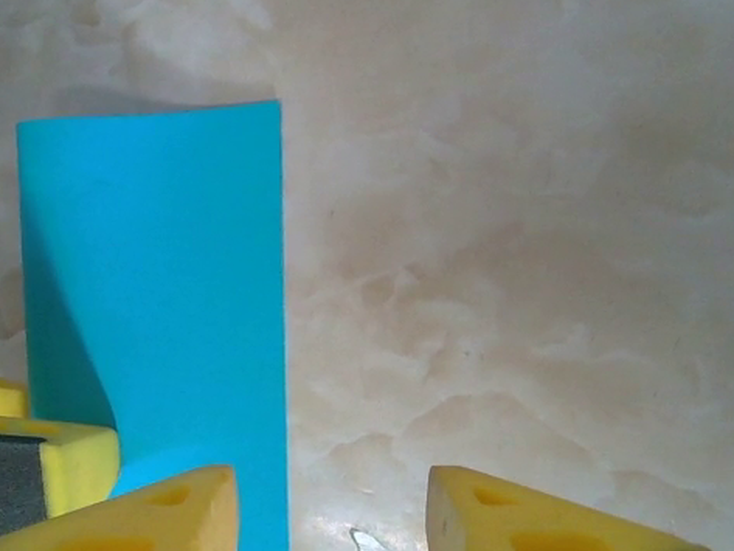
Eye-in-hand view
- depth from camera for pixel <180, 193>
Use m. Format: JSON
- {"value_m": 0.180}
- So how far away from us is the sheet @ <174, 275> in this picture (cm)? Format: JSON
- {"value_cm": 18.4}
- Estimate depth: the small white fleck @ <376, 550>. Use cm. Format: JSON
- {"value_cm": 16.0}
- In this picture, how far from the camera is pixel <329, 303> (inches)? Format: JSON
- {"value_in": 6.4}
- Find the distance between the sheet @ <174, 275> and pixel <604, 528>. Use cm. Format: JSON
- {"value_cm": 14.4}
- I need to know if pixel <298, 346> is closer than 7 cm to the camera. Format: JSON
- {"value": false}
